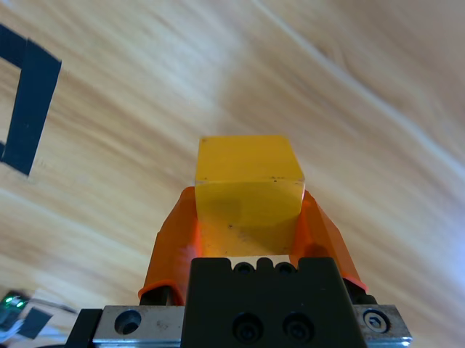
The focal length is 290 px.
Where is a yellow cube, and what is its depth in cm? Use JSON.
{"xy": [248, 188], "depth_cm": 11.1}
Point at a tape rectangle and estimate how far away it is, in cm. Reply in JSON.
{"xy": [25, 98], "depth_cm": 17.8}
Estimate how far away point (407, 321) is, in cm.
27.8
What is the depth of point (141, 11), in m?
0.14
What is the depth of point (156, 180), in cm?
20.6
